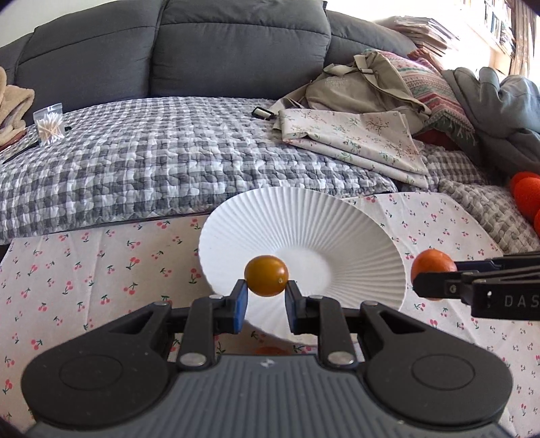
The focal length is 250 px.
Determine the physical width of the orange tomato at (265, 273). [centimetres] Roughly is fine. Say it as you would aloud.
three centimetres

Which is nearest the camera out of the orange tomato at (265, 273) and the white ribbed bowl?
the orange tomato

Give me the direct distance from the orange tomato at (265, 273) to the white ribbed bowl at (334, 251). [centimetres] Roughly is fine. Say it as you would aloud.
sixteen centimetres

